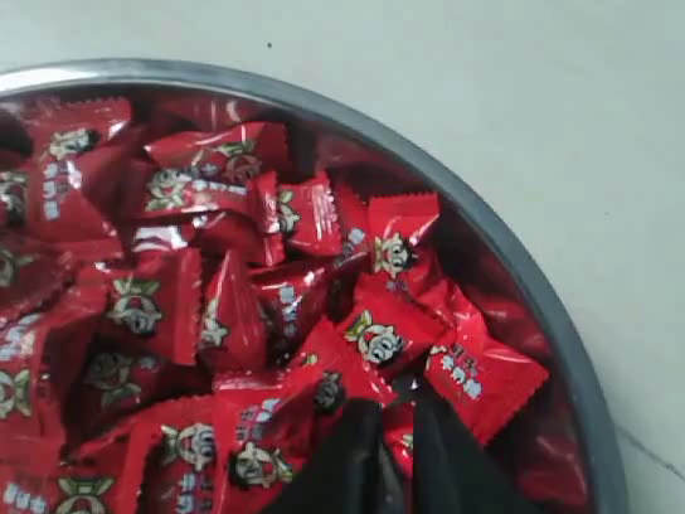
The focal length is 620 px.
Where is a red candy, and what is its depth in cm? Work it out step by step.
Position in the image: (233, 328)
Opposite edges: (232, 251), (232, 368)
Span in pixels = 368 - 251 = 117 px
Real span ≈ 3.0 cm
Distance = focal length · real span / span in pixels = 620 · 3.0 / 117 = 15.9 cm
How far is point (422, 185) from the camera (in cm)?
17.5
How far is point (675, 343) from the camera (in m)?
0.207
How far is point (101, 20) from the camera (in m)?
0.224
